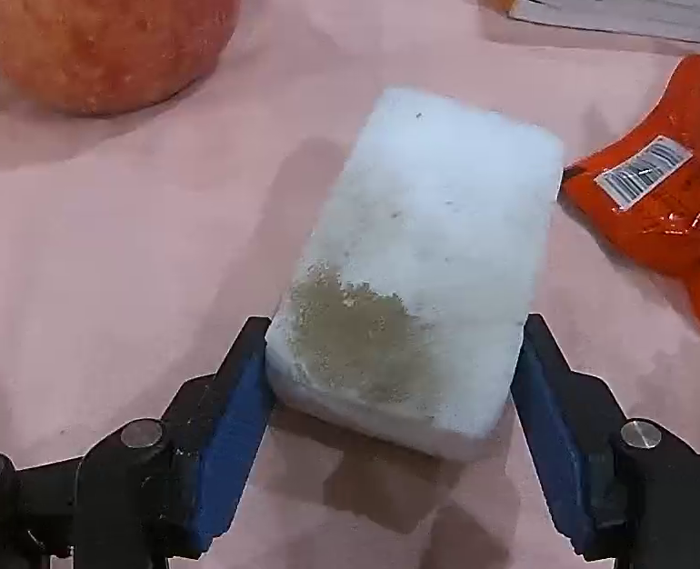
Camera-to-spot at (332, 160) range?
158 millimetres
Need the closer of the spot at (380, 564) and the spot at (621, 421) to the camera.
the spot at (621, 421)
How long would a straight line from the spot at (602, 338) to the spot at (158, 203) be?
123 millimetres
The spot at (158, 203) is it farther from camera than the spot at (445, 174)? True or false?
true
Can you see whether the spot at (275, 501) or the spot at (602, 338) is farther from the camera?
the spot at (602, 338)
How far is the spot at (275, 501) located from the spot at (445, 174)?
79 millimetres
